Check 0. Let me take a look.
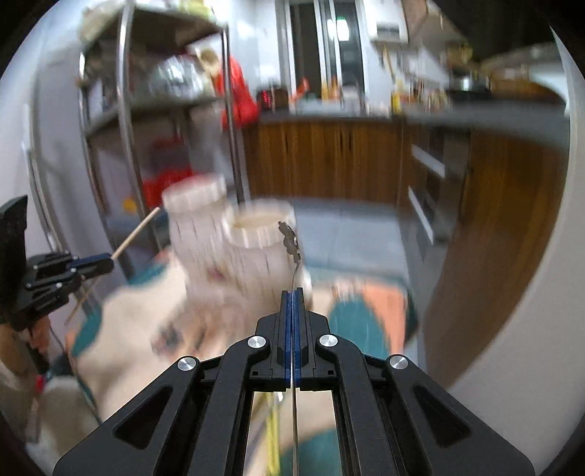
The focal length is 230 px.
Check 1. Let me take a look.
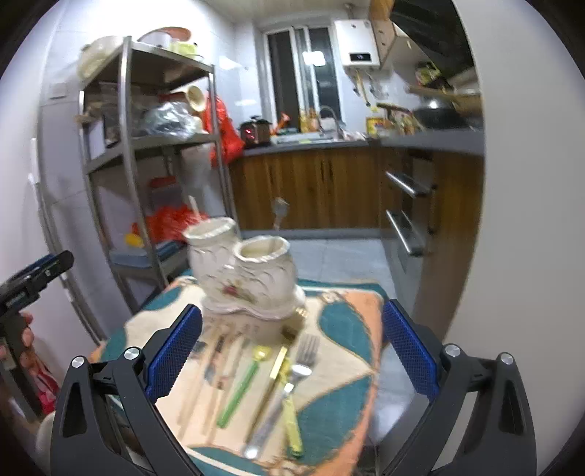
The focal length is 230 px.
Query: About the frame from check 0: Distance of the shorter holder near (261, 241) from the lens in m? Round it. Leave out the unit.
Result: 0.21
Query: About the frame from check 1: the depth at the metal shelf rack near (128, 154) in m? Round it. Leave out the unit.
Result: 0.49
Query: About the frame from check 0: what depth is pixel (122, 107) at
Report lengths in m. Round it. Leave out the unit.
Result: 0.38
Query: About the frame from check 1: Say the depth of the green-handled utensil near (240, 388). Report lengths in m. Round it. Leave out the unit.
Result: 0.23
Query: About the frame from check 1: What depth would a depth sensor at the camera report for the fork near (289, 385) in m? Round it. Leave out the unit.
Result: 0.23
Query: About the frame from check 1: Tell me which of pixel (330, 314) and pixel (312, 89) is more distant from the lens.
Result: pixel (312, 89)
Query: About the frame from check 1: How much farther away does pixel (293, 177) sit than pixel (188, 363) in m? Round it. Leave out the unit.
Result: 1.43
